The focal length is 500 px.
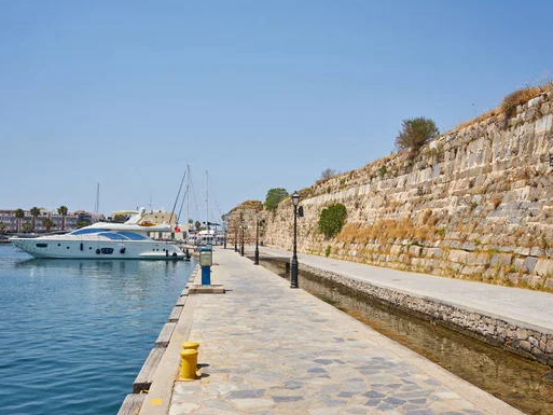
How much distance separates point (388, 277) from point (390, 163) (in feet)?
35.8

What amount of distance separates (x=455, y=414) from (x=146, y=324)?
11211mm

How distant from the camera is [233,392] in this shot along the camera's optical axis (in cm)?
567

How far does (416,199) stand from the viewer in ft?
78.2

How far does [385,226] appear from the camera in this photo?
26308 millimetres

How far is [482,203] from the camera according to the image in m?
17.9

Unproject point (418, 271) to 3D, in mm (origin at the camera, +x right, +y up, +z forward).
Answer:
(5904, -2643, 20675)

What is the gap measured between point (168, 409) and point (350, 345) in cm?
404

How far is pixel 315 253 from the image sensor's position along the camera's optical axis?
129ft

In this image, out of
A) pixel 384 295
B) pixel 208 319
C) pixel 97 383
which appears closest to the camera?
pixel 97 383

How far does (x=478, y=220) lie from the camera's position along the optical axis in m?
17.7

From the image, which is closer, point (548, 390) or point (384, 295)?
point (548, 390)

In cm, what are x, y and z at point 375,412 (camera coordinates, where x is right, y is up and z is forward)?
(102, -211, 511)

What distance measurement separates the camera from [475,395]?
226 inches

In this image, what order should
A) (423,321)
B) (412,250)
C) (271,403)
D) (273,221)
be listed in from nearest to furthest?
(271,403) → (423,321) → (412,250) → (273,221)

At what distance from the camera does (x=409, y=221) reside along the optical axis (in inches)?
930

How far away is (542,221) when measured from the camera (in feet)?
47.1

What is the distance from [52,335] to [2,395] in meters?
4.87

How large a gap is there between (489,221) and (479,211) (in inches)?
36.2

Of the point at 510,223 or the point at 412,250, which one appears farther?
the point at 412,250

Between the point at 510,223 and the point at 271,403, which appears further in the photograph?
the point at 510,223

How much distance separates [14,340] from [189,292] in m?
5.22

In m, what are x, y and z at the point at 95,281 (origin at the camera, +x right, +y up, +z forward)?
(-10.69, -4.39, 28.98)
